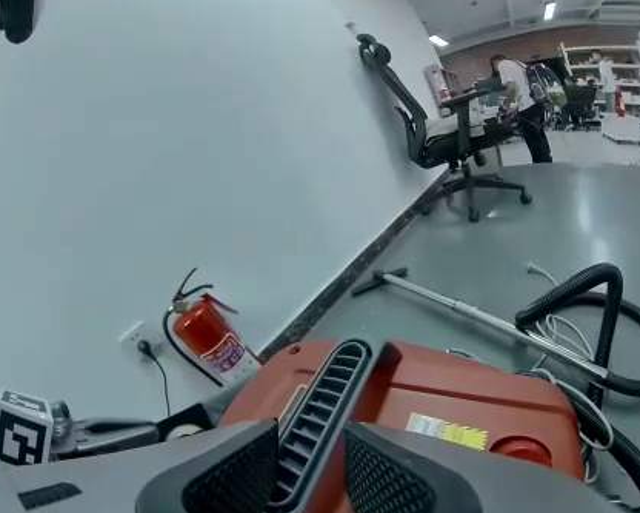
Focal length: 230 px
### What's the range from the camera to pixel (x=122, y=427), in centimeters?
18.6

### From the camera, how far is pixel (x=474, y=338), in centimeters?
56.8

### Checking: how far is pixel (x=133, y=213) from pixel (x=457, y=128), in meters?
1.391

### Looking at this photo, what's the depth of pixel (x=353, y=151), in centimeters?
113.6

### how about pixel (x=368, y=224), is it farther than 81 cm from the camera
yep

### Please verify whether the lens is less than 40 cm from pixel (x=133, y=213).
nope

